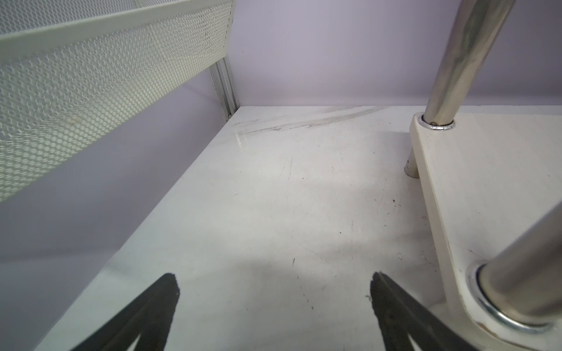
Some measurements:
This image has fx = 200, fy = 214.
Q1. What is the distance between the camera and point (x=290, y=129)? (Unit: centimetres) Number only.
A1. 36.3

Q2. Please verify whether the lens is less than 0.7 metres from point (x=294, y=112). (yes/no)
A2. Yes.

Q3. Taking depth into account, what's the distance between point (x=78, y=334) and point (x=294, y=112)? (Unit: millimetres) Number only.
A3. 403

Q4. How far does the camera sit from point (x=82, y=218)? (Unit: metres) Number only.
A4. 0.234

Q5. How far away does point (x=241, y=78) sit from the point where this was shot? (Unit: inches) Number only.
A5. 18.1

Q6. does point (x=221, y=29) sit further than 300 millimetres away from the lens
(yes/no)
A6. No.

